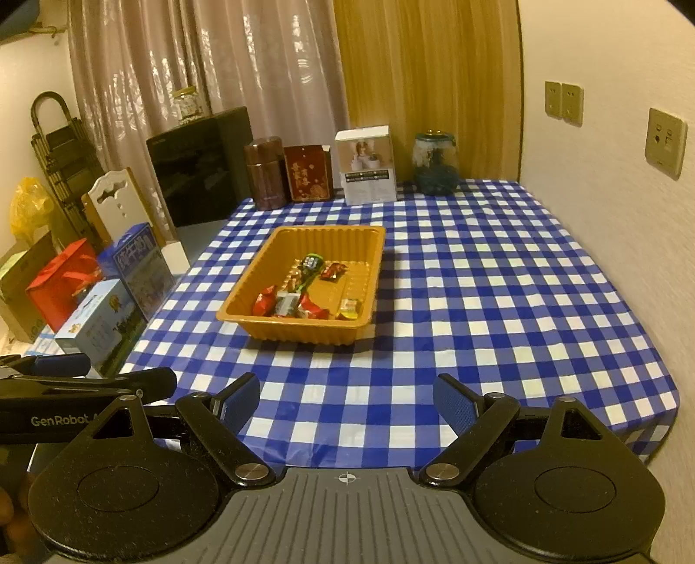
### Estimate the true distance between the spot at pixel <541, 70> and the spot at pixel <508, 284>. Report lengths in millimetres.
598

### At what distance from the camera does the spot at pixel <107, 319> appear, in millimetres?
789

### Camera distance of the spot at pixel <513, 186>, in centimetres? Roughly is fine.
83

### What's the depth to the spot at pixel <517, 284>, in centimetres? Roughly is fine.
50

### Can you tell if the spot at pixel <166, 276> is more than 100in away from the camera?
No

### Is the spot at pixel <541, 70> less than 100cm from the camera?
Yes

